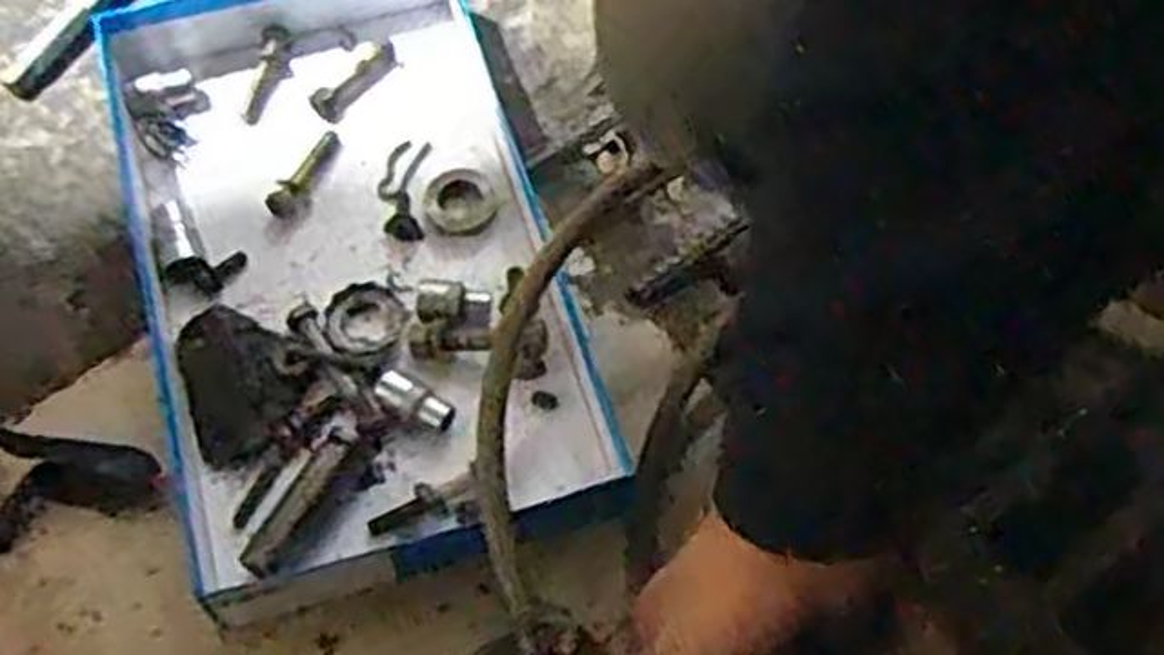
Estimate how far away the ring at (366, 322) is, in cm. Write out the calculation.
Edges: (324, 318), (408, 318)
Real size ≈ 4.3 cm
Size in pixels = 408 - 324 = 84 px
Focal length ≈ 1220 px
Depth = focal length * real size / size in pixels = 1220 * 4.3 / 84 = 62.5 cm
